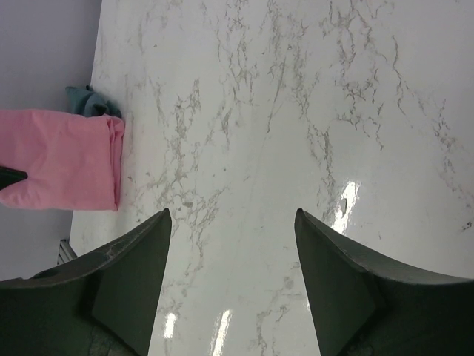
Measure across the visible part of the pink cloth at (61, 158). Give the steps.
Physical size ≈ 18.5 cm
Edge pixels: (60, 208), (62, 112)
Size in pixels = √((62 − 60)² + (208 − 112)²) = 96 px
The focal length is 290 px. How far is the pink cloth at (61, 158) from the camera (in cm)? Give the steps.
Distance = focal length × physical size / size in pixels = 290 × 18.5 / 96 = 55.9 cm
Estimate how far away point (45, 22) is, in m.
0.67
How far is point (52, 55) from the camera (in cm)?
69.5
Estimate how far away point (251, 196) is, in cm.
35.2
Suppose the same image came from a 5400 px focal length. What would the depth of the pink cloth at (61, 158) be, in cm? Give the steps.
Distance = focal length × physical size / size in pixels = 5400 × 18.5 / 96 = 1040.6 cm
